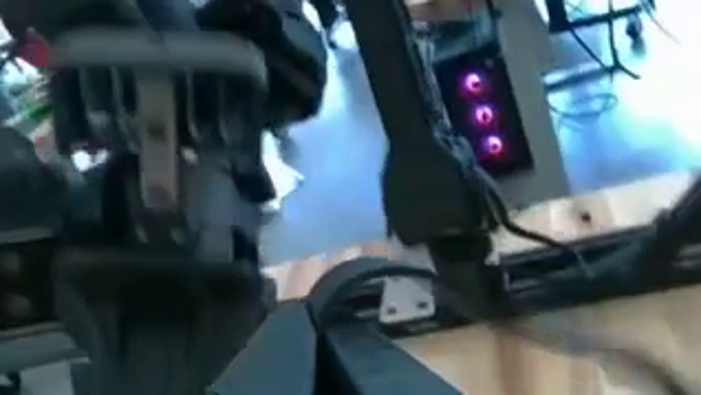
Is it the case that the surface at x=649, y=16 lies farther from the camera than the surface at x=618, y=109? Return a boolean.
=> True
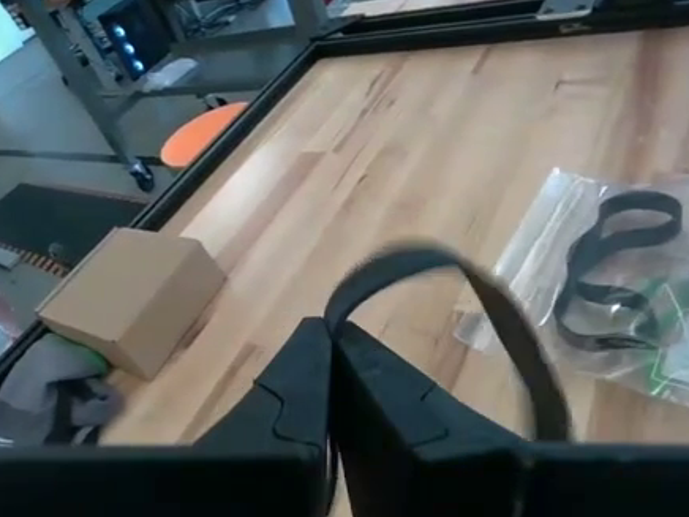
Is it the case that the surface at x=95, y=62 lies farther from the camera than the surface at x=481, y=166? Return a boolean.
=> True
